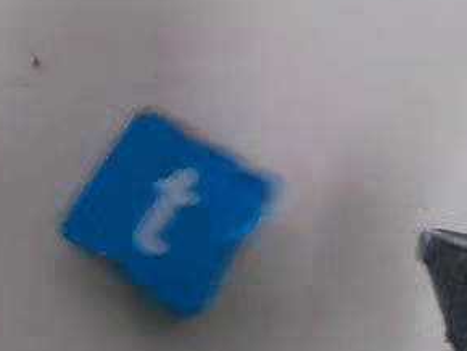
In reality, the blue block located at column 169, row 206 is 3 cm wide.
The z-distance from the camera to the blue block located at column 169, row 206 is 12 cm.
